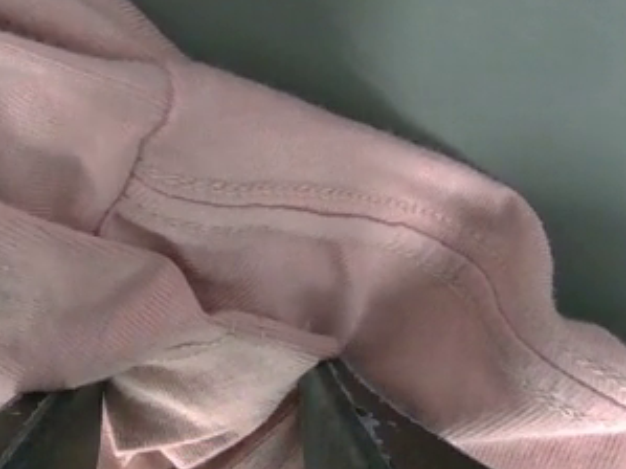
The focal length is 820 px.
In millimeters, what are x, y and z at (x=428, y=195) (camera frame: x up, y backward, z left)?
(6, -122, -16)

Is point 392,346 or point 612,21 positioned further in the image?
point 392,346

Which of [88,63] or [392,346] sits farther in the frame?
[392,346]

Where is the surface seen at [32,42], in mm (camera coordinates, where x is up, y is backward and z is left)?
(25, -104, 37)

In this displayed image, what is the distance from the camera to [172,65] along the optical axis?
4.37 inches

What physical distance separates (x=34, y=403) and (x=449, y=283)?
63 mm

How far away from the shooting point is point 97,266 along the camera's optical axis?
0.11 metres

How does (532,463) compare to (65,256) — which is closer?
(65,256)

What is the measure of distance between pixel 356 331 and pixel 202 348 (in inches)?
0.98

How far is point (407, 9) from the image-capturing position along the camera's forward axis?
0.11 m

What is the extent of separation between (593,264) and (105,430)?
84 millimetres

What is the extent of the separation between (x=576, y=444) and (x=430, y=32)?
0.07 m

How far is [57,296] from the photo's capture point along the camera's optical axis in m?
0.11

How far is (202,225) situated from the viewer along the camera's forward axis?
0.12 m

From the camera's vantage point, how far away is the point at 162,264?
119 millimetres

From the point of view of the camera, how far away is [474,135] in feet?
0.40

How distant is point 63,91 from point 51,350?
36 millimetres

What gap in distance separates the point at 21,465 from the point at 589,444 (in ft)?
0.30

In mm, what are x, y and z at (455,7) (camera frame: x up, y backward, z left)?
(29, -109, -18)

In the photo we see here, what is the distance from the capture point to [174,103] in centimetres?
11.2

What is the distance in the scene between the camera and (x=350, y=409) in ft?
0.36
